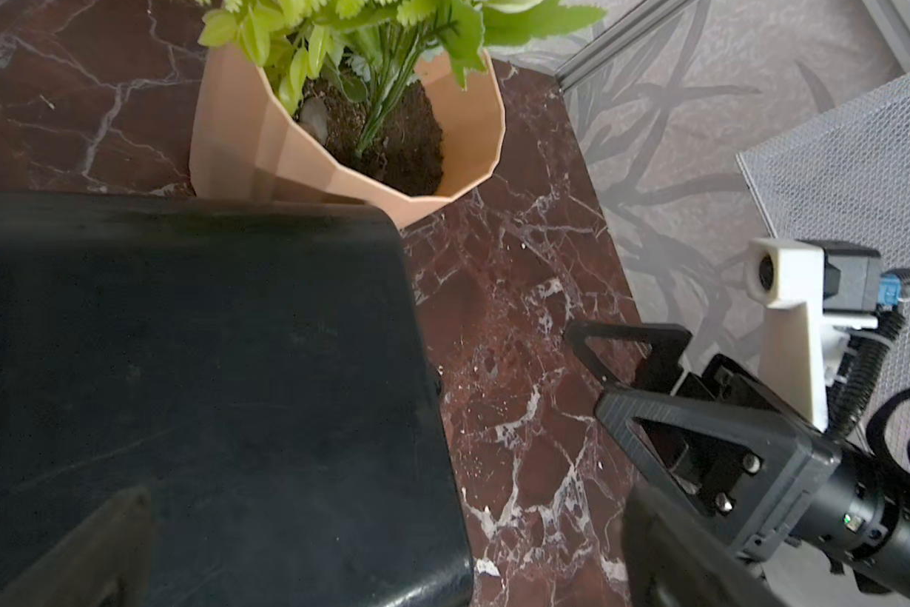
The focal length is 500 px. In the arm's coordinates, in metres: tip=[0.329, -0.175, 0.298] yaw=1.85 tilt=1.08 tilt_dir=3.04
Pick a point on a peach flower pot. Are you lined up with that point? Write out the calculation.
Peach flower pot: at (257, 160)
Spot straight below the gripper: (217, 516)
Offset right in the picture ≈ 0.011 m
Offset up in the picture ≈ 0.169 m
Picture right, in the arm's axes = (cos(yaw), sin(yaw)) = (cos(1.85), sin(1.85)) = (-0.276, 0.961)
Picture up, in the arm's axes = (-sin(yaw), cos(yaw)) = (-0.961, -0.276)
Move = offset right × picture right + offset up × picture up = 0.011 × (-0.276, 0.961) + 0.169 × (-0.961, -0.276) = (-0.165, -0.036) m
Goal = tip + move = (0.329, -0.175) + (-0.165, -0.036) = (0.164, -0.211) m
Distance to move = √((-0.165)² + (-0.036)²) = 0.169 m
Lined up (within 0.02 m)? 0.169 ≥ 0.02, so no
